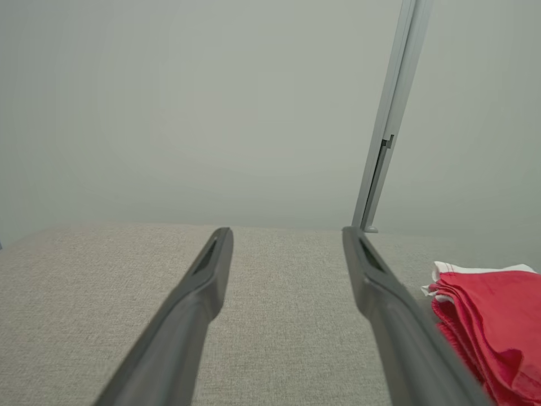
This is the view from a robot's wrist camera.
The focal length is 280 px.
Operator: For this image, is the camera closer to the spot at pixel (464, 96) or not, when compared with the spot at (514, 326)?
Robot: No.
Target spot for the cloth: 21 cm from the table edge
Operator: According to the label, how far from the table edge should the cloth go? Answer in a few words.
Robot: 21 cm
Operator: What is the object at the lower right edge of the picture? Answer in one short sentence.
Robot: It is a pile of red fabric with some white at the edge.
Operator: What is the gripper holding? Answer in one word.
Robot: Nothing
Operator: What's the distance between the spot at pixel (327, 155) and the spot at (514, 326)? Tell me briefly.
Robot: ~540 millimeters
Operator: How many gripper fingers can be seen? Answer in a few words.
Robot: Two gripper fingers
